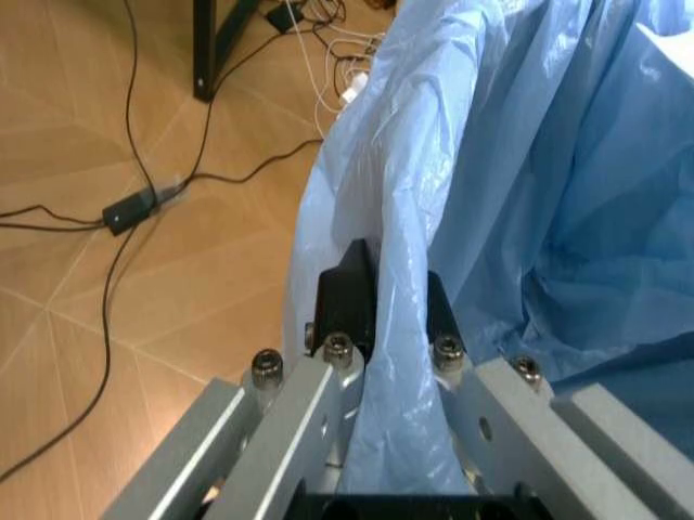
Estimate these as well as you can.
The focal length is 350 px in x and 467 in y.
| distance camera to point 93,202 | 88.5 cm |
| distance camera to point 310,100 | 132.4 cm |
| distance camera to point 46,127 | 92.7 cm |
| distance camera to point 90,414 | 70.8 cm |
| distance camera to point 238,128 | 114.3 cm |
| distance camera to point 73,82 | 100.8 cm |
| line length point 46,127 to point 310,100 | 79.8 cm |
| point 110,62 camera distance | 108.2 cm |
